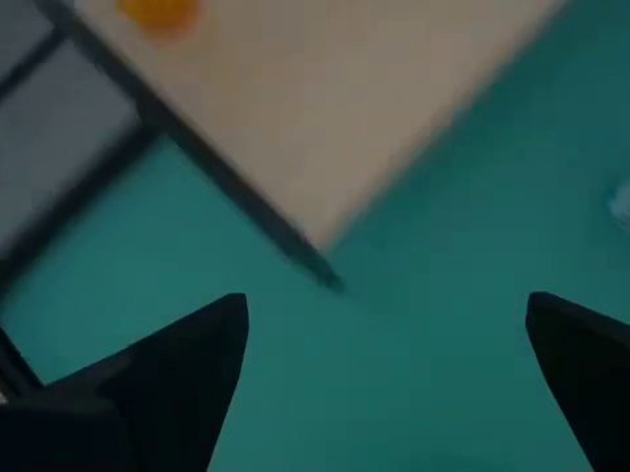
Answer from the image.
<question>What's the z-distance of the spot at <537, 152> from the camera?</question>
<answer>33 centimetres</answer>
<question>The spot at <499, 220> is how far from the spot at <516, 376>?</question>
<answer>12 centimetres</answer>
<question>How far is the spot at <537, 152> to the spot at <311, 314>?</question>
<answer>22 centimetres</answer>
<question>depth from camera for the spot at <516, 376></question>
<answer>30 centimetres</answer>
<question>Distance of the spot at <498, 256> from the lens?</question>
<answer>32 centimetres</answer>
